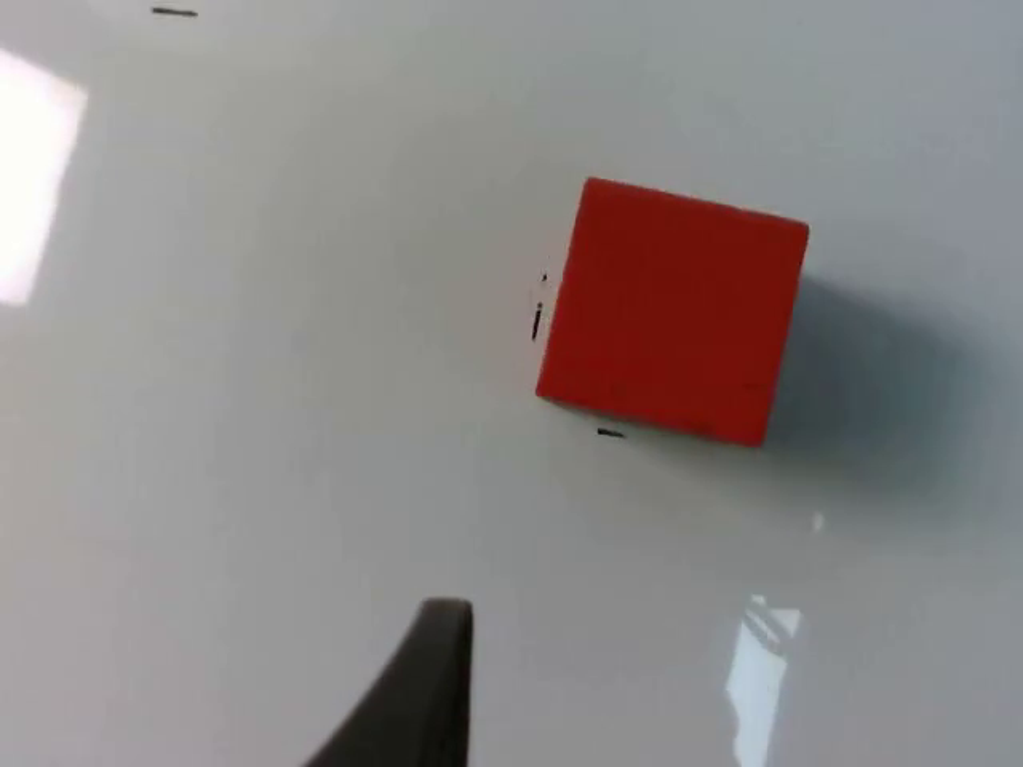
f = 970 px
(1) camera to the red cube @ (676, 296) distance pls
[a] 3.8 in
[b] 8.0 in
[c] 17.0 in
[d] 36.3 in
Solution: b
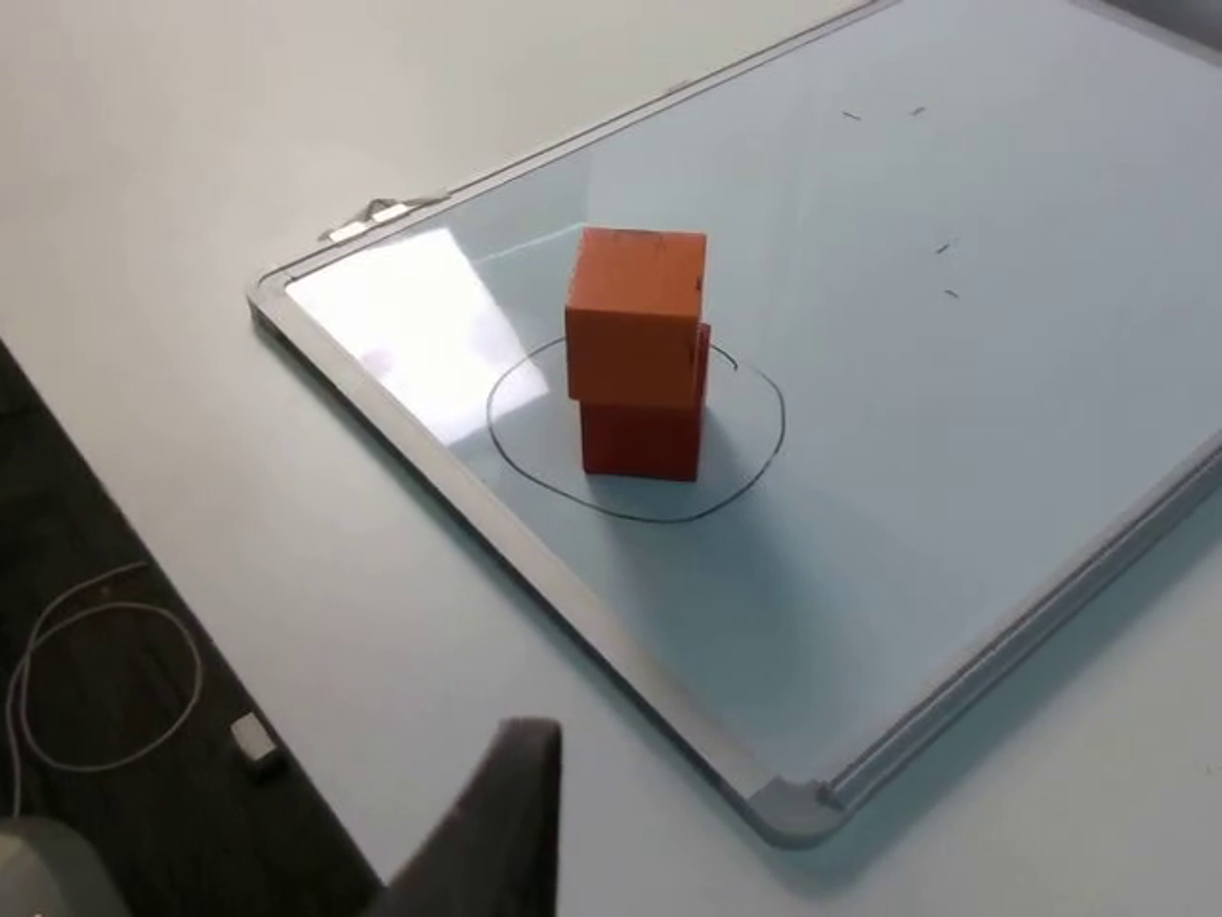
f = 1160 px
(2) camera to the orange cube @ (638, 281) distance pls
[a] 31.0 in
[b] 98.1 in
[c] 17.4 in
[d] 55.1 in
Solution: c
